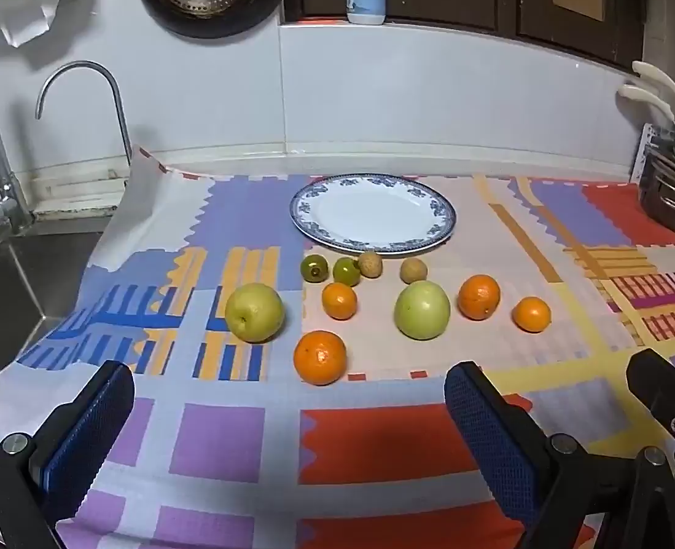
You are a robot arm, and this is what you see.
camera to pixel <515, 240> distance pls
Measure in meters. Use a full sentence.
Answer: The distance from the camera to pixel <515, 240> is 0.460 meters.
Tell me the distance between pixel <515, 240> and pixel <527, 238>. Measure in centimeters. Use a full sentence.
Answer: Between pixel <515, 240> and pixel <527, 238>, the distance is 2.4 centimeters.
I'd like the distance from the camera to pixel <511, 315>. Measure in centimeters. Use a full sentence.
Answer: Pixel <511, 315> is at a depth of 34.7 centimeters.
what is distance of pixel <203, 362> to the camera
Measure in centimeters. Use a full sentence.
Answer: Pixel <203, 362> appears at a camera distance of 29.2 centimeters.
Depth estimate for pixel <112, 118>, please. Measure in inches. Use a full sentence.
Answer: Pixel <112, 118> is at a depth of 19.8 inches.
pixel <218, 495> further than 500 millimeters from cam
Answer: no
